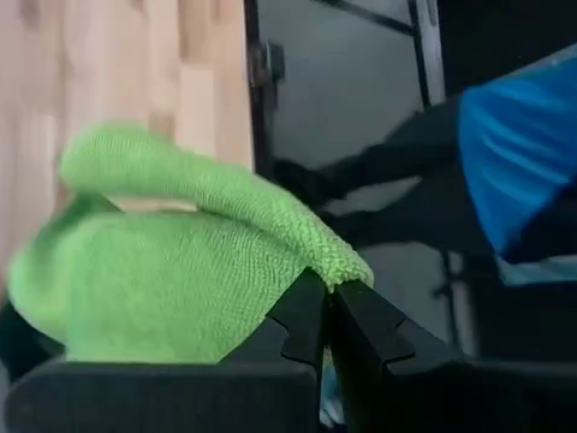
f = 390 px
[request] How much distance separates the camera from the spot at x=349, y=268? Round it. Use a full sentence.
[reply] The range from the camera to the spot at x=349, y=268 is 10 cm.
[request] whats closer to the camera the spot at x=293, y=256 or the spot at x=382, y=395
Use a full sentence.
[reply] Comparing the spot at x=293, y=256 with the spot at x=382, y=395, the nearer to the camera is the spot at x=382, y=395.
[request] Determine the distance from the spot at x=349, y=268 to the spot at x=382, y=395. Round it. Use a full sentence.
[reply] The actual distance between the spot at x=349, y=268 and the spot at x=382, y=395 is close to 4 cm.
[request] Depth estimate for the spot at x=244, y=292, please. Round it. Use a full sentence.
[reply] From the lens, the spot at x=244, y=292 is about 12 cm away.
